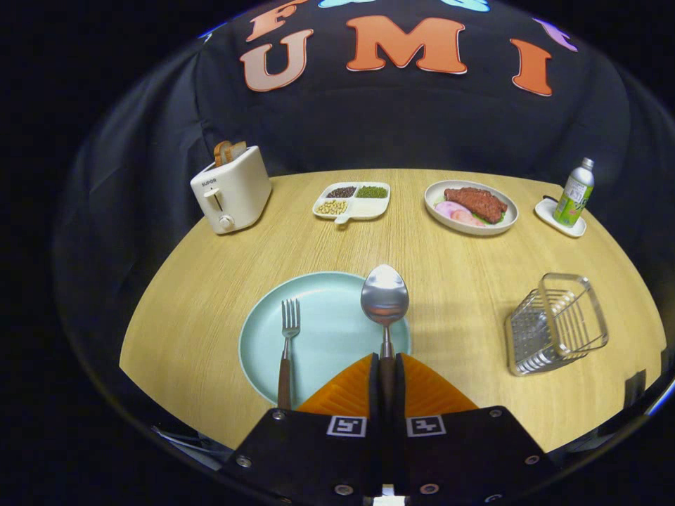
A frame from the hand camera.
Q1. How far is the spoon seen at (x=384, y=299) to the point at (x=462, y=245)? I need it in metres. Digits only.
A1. 0.261

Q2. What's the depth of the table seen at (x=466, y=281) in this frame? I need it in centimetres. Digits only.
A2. 28.8

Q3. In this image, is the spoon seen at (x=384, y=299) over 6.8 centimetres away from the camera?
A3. yes

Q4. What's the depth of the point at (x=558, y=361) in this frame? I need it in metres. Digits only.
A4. 0.108

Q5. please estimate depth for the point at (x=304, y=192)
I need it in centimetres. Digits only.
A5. 59.5

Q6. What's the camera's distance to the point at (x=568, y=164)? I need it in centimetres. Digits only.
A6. 43.5

